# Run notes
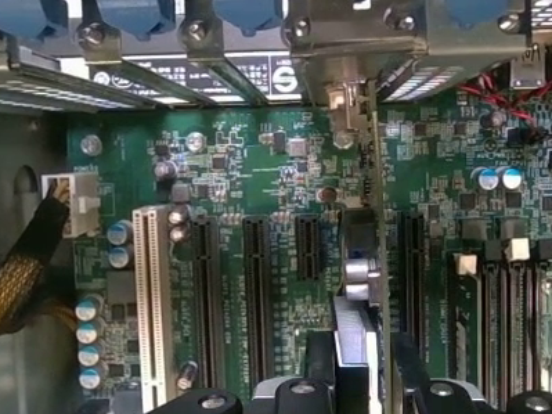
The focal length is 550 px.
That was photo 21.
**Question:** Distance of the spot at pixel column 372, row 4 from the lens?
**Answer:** 103 millimetres

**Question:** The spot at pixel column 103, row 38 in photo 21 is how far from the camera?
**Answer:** 107 millimetres

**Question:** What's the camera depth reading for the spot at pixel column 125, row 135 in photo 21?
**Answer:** 220 millimetres

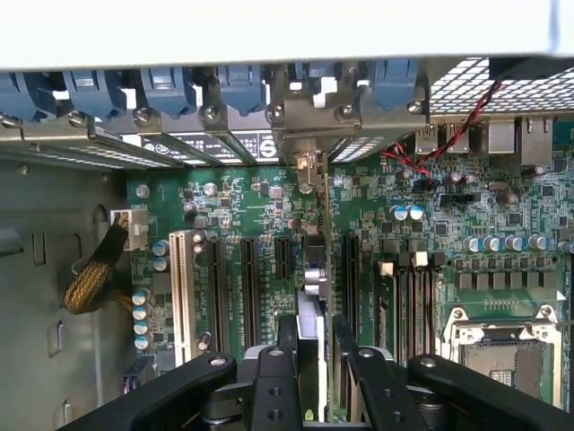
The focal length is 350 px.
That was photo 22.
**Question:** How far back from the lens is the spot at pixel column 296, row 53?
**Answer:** 63 millimetres

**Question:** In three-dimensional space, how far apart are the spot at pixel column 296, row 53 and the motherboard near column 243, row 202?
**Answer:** 156 millimetres

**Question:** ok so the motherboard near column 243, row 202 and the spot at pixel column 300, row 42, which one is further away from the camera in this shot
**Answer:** The motherboard near column 243, row 202

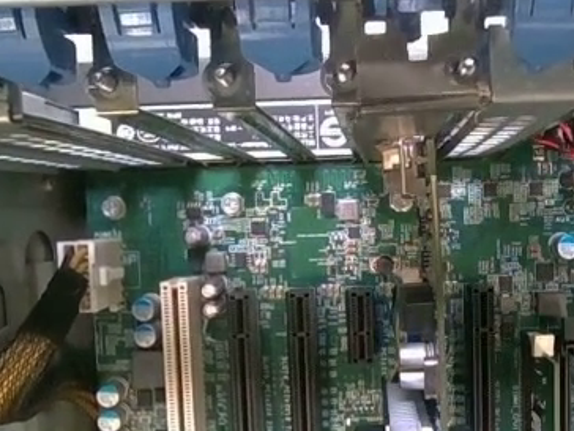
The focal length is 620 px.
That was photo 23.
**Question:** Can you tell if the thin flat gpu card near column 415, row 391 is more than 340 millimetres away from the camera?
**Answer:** Nope

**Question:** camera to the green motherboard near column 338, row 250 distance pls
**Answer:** 215 millimetres

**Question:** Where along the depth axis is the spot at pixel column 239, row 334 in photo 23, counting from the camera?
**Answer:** 214 millimetres

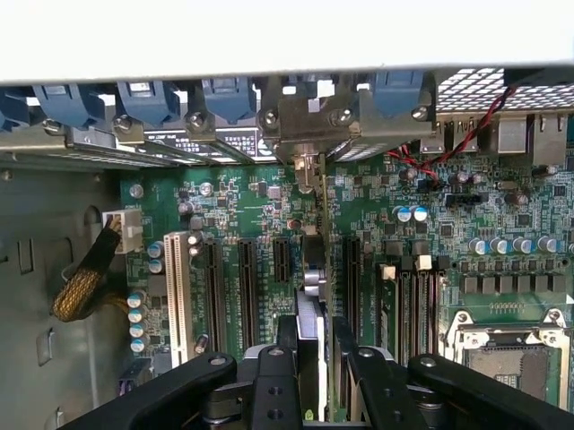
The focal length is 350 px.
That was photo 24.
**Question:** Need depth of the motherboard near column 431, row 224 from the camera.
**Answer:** 207 millimetres

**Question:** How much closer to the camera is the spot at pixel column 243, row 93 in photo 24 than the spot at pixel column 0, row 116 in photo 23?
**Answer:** 32 millimetres

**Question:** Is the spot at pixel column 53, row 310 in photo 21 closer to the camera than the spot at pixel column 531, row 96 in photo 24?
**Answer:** Nope

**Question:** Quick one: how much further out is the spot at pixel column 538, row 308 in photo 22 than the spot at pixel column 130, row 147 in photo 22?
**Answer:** 81 millimetres

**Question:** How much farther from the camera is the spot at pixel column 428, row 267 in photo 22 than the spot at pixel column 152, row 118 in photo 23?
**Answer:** 83 millimetres

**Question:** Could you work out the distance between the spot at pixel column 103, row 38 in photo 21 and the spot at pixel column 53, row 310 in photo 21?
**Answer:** 143 millimetres

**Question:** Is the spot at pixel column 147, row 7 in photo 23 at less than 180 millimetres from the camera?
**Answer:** Yep

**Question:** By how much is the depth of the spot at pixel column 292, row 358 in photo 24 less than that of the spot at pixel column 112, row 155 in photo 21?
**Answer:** 116 millimetres

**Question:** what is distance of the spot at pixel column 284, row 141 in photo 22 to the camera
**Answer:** 122 millimetres

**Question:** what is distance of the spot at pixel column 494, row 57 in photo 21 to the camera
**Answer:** 107 millimetres

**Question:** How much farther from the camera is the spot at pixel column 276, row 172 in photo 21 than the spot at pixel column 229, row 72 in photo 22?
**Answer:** 128 millimetres

